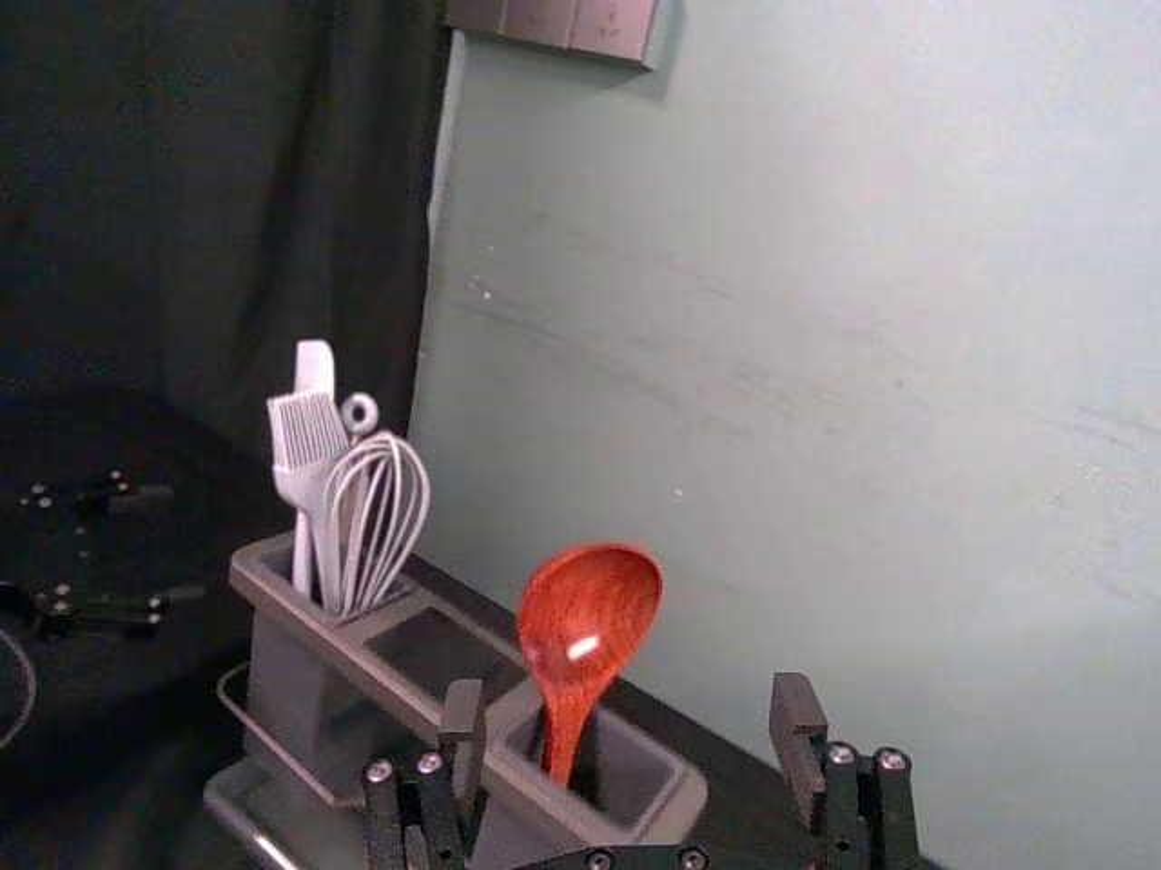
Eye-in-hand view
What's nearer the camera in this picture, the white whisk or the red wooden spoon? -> red wooden spoon
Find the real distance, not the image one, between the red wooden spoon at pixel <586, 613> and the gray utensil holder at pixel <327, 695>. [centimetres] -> 13.5
